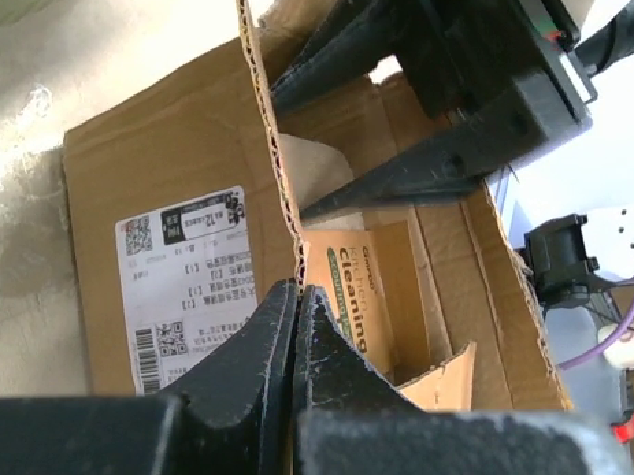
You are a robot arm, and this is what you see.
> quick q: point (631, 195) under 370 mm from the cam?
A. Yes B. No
B
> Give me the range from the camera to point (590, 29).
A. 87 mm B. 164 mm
B
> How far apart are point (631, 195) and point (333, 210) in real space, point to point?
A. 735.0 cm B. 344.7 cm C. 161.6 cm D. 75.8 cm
D
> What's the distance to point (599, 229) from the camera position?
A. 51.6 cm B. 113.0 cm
A
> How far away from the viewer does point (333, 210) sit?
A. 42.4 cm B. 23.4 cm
B
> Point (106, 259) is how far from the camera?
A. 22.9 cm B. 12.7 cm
A
